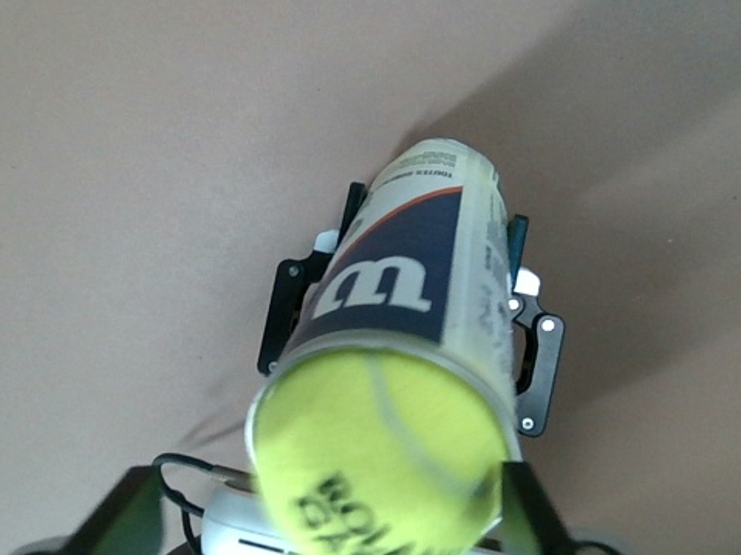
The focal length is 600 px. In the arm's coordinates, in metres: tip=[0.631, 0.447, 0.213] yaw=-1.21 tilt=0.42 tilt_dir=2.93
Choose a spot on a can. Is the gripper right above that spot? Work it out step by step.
Can: at (415, 285)
Spot straight below the gripper: (332, 475)
Offset right in the picture ≈ 0.017 m
Offset up in the picture ≈ 0.044 m
Picture right, in the arm's axes = (cos(yaw), sin(yaw)) = (cos(-1.21), sin(-1.21)) = (0.353, -0.936)
Picture up, in the arm's axes = (-sin(yaw), cos(yaw)) = (0.936, 0.353)
Move = offset right × picture right + offset up × picture up = 0.017 × (0.353, -0.936) + 0.044 × (0.936, 0.353) = (0.047, 0.000) m
Target = tip + move = (0.631, 0.447) + (0.047, 0.000) = (0.678, 0.447) m
Distance to move = √(0.047² + 0.000²) = 0.047 m
Lined up (within 0.02 m)? 0.047 ≥ 0.02, so no
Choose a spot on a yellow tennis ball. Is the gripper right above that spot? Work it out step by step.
Yellow tennis ball: at (379, 452)
Spot straight below the gripper: (332, 475)
Offset right in the picture ≈ 0.016 m
Offset up in the picture ≈ 0.022 m
Picture right, in the arm's axes = (cos(yaw), sin(yaw)) = (cos(-1.21), sin(-1.21)) = (0.353, -0.936)
Picture up, in the arm's axes = (-sin(yaw), cos(yaw)) = (0.936, 0.353)
Move = offset right × picture right + offset up × picture up = 0.016 × (0.353, -0.936) + 0.022 × (0.936, 0.353) = (0.026, -0.007) m
Target = tip + move = (0.631, 0.447) + (0.026, -0.007) = (0.657, 0.440) m
Distance to move = √(0.026² + (-0.007)²) = 0.027 m
Lined up (within 0.02 m)? 0.027 ≥ 0.02, so no
